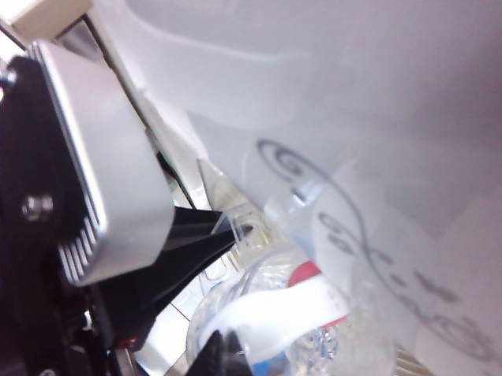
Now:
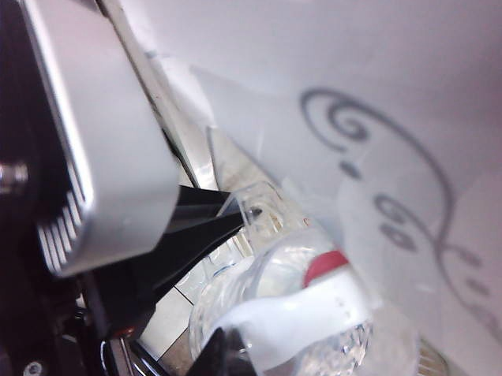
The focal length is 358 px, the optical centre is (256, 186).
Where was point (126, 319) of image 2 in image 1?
[129, 329]
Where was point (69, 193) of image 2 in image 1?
[86, 218]
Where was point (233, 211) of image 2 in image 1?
[225, 229]
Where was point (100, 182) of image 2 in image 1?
[110, 207]
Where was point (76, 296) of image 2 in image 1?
[84, 310]
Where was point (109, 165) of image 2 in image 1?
[117, 194]
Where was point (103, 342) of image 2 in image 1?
[109, 351]
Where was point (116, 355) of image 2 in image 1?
[121, 363]
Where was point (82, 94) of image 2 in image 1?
[96, 139]
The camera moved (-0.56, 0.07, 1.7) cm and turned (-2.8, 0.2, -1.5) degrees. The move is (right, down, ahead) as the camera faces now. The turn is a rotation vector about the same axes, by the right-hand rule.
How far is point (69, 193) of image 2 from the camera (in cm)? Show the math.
Match in image 1: (86, 218)
Lens distortion: small
Corrected for the turn = (86, 218) rotated by (2.8, -0.2, 1.5) degrees = (84, 196)
Shift in x = 84 - 69 = 15 px
Pixels from centre = 84 - 256 = -172 px
Depth = (focal length * move right - pixels from centre * move ahead) / shift = (358 * (-0.56) - (-172) * 1.7) / 15 = (-200.48 - (-292.4)) / 15 = 91.92 / 15 = 6.1 cm
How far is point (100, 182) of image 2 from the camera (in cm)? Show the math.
Match in image 1: (110, 207)
Lens distortion: small
Corrected for the turn = (110, 207) rotated by (2.8, -0.2, 1.5) degrees = (108, 186)
Shift in x = 108 - 100 = 8 px, too small to triangulate
Depth ~ 6.1 cm
